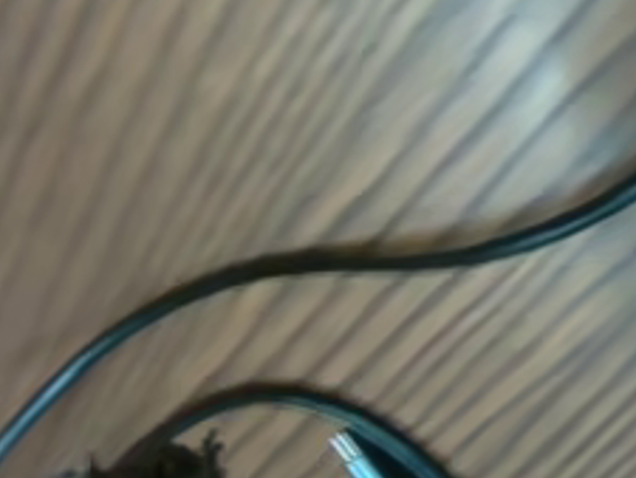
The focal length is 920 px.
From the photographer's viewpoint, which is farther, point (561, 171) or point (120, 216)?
point (120, 216)

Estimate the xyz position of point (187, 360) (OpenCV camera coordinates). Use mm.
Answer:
(-32, 31, 257)

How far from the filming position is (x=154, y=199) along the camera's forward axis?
0.241m

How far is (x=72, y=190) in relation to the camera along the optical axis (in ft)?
0.825

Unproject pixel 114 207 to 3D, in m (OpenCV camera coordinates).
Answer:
(-0.049, -0.008, 0.248)

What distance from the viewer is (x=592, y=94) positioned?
0.180m

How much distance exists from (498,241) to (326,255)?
0.143ft

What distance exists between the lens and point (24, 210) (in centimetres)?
26.1

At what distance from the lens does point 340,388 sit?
0.781ft

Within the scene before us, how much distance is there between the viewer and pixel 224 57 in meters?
0.216

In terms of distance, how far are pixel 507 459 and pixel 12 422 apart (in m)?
0.148

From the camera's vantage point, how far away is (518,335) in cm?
20.9

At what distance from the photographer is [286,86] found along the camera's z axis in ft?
0.695

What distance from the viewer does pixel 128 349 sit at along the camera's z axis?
26.4 cm

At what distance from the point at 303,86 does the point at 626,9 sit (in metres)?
0.075

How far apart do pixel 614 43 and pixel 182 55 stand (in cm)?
10.1

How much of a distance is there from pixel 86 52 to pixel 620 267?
0.135 metres

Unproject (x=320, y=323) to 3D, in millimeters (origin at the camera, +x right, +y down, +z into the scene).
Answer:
(2, 20, 233)

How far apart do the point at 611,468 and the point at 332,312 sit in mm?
76
